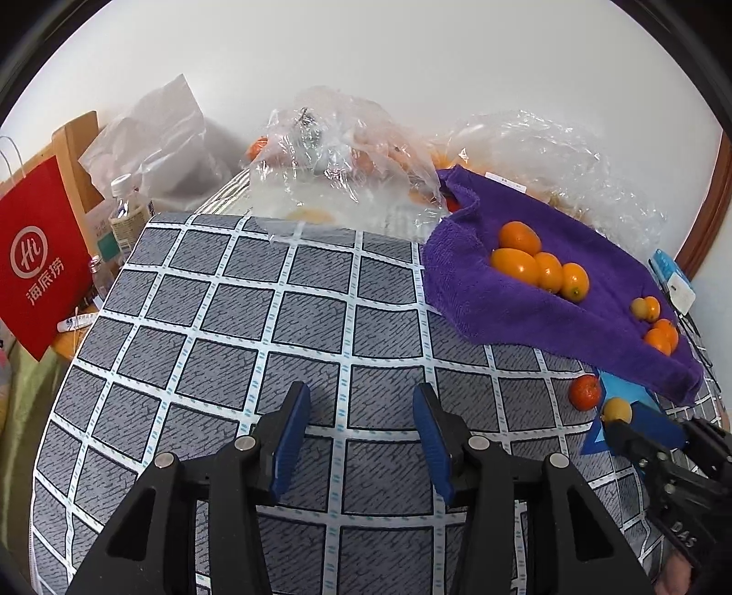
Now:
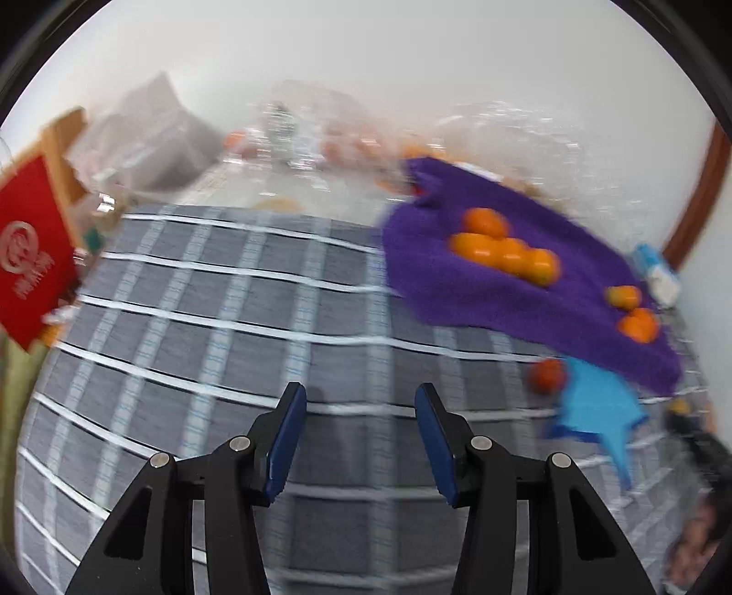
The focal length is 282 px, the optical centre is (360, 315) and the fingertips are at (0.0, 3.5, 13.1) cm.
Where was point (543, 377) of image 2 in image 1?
[578, 393]
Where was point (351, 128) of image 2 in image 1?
[378, 137]
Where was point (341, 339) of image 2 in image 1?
[384, 361]
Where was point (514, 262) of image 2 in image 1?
[548, 278]
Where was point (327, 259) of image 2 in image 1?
[365, 275]
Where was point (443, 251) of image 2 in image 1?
[484, 267]
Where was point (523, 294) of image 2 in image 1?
[558, 310]
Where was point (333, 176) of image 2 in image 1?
[363, 187]
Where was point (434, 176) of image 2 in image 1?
[469, 189]
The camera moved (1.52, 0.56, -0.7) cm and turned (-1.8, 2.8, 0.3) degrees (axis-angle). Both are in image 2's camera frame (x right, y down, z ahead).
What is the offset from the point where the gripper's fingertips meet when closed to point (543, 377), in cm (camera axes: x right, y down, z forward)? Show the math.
In image 1: (578, 393)
Lens distortion: too large to triangulate
Depth: about 14.3 cm
Right of the camera: about 11.2 cm
Down from the camera: about 3.8 cm
Offset = (right, down, depth) - fingertips = (11.2, 3.8, 14.3) - (0.0, 3.5, 13.1) = (11.2, 0.3, 1.2) cm
Between the fingers? no
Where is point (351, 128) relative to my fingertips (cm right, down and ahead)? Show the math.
In image 1: (378, 137)
Lens distortion: too large to triangulate
Depth: about 24.5 cm
Right of the camera: about -1.0 cm
Down from the camera: about -19.3 cm
Offset = (right, down, depth) - fingertips = (-1.0, -19.3, 24.5) - (0.0, 3.5, 13.1) = (-1.0, -22.8, 11.4) cm
Between the fingers? no
